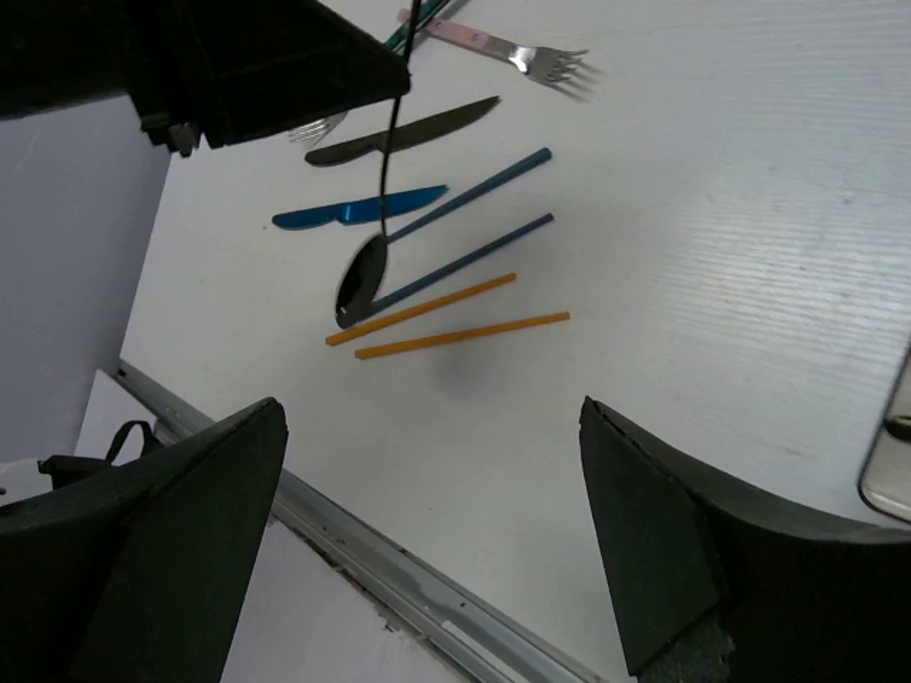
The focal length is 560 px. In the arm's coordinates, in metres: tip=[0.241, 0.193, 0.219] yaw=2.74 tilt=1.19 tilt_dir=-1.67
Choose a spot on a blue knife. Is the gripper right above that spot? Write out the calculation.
Blue knife: at (400, 202)
Spot straight below the gripper: (661, 440)
Gap right in the picture ≈ -0.193 m
Gap up in the picture ≈ 0.195 m
Picture right, in the arm's axes = (cos(yaw), sin(yaw)) = (cos(2.74), sin(2.74)) = (-0.920, 0.391)
Picture up, in the arm's axes = (-sin(yaw), cos(yaw)) = (-0.391, -0.920)
Move = gap right * picture right + gap up * picture up = -0.193 * (-0.920, 0.391) + 0.195 * (-0.391, -0.920) = (0.101, -0.255) m
New position = tip + move = (0.241, 0.193) + (0.101, -0.255) = (0.342, -0.062) m
Distance to move = sqrt(0.101^2 + (-0.255)^2) = 0.274 m
Lined up (within 0.02 m)? 0.274 >= 0.02, so no
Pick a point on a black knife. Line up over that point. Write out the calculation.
Black knife: at (434, 127)
Spot straight below the gripper: (661, 440)
Gap right in the picture ≈ -0.157 m
Gap up in the picture ≈ 0.249 m
Picture right, in the arm's axes = (cos(yaw), sin(yaw)) = (cos(2.74), sin(2.74)) = (-0.920, 0.391)
Picture up, in the arm's axes = (-sin(yaw), cos(yaw)) = (-0.391, -0.920)
Move = gap right * picture right + gap up * picture up = -0.157 * (-0.920, 0.391) + 0.249 * (-0.391, -0.920) = (0.047, -0.290) m
New position = tip + move = (0.241, 0.193) + (0.047, -0.290) = (0.288, -0.097) m
Distance to move = sqrt(0.047^2 + (-0.290)^2) = 0.294 m
Lined up to begin with (within 0.02 m)? 0.294 >= 0.02, so no
